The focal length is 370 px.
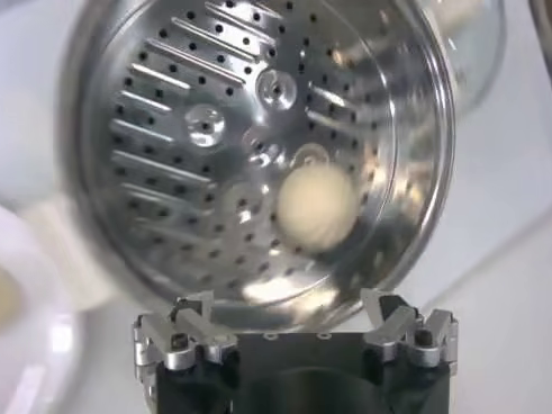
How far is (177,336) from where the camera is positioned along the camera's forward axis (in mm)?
148

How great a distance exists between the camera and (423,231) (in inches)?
12.54

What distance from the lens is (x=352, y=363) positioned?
0.140 m

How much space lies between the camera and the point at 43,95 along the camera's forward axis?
0.408m

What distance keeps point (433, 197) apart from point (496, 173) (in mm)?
363

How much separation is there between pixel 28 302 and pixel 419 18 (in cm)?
48.7

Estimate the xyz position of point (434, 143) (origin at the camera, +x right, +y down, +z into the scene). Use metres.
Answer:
(0.138, -0.055, 0.326)

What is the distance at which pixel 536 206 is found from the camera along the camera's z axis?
635mm

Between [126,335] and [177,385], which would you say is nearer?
[177,385]

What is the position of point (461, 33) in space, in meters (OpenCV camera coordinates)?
(0.282, -0.264, 0.569)

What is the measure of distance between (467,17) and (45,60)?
583 mm

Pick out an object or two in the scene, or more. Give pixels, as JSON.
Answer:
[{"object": "bun", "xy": [315, 209]}, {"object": "steamer", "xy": [135, 135]}]

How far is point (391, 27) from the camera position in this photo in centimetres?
32.2

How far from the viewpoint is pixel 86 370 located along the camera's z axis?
0.439m

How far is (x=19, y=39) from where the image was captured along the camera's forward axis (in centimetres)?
39.8

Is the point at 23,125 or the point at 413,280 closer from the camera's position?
the point at 23,125

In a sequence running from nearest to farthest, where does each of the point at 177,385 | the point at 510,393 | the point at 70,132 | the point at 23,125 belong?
the point at 177,385 < the point at 70,132 < the point at 23,125 < the point at 510,393

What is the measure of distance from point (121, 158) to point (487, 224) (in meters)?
0.563
